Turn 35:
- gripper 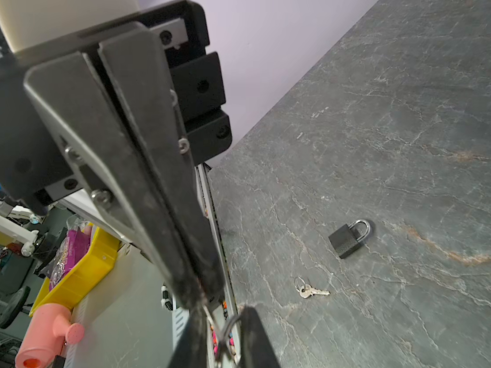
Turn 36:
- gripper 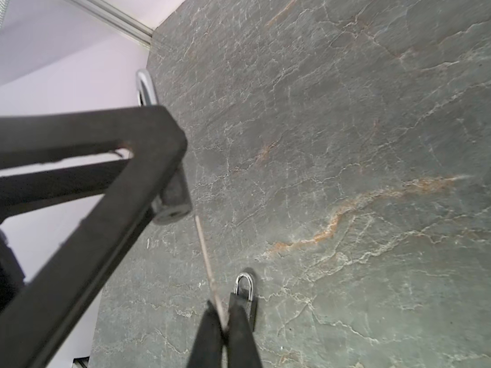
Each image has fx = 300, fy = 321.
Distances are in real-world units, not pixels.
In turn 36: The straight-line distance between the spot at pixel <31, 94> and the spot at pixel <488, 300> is 73.9 cm.
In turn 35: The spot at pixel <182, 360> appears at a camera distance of 7.4 cm.
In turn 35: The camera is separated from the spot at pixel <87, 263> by 79.2 cm.
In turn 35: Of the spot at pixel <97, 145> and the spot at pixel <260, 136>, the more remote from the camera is the spot at pixel <260, 136>.
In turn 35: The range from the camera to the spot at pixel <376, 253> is 36.2 cm.
